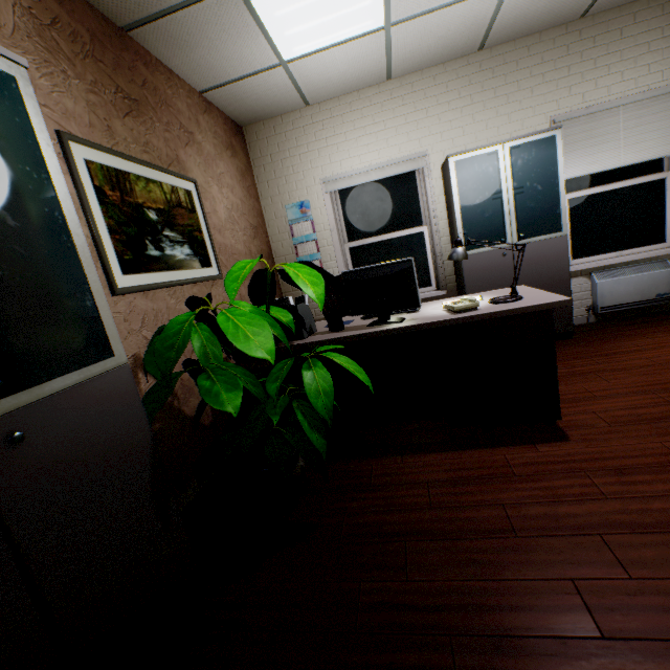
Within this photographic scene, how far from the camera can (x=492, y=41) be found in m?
3.58

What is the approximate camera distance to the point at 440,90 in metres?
3.88

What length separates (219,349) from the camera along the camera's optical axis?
6.08ft

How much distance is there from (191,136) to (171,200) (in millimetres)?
898

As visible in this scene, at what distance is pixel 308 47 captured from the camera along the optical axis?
3.04 metres

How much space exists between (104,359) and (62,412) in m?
0.24

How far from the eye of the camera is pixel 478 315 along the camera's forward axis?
2115 millimetres

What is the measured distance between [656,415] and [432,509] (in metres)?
1.65

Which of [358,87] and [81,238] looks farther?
[358,87]

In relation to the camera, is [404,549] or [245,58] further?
[245,58]

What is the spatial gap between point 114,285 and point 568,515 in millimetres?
2671

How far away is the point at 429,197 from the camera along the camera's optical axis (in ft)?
13.6

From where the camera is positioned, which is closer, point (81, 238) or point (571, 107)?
point (81, 238)

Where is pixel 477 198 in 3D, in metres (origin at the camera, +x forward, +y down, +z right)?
(3.60, -1.47, 1.53)

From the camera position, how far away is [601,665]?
1.04m

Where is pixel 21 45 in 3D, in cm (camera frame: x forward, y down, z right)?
(168, -145, -157)

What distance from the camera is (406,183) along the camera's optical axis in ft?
14.2

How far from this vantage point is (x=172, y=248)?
2.54 meters

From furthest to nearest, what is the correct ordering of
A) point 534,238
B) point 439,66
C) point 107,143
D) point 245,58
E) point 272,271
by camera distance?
1. point 439,66
2. point 534,238
3. point 245,58
4. point 107,143
5. point 272,271

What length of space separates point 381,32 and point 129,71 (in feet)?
7.18

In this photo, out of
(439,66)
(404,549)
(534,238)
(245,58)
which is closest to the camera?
(404,549)

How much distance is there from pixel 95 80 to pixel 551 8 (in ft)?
13.3

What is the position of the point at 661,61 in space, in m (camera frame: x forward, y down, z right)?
(3.49, -2.86, 3.40)
